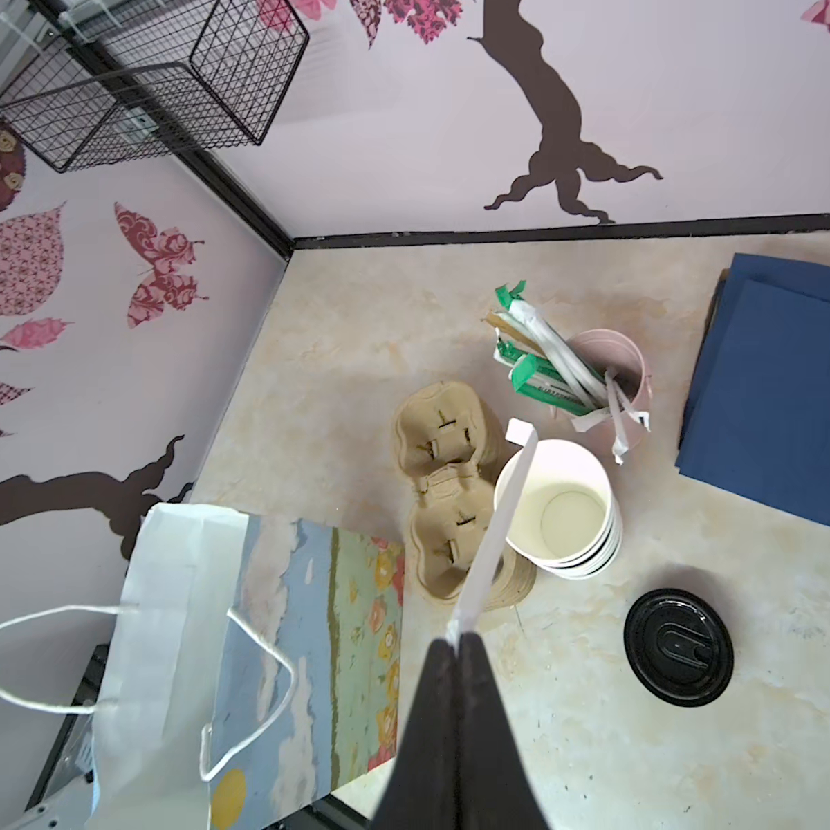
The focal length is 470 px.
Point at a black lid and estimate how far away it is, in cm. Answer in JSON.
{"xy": [675, 635], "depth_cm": 43.5}
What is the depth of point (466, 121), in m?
0.612
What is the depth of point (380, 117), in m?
0.641
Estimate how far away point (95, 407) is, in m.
0.705
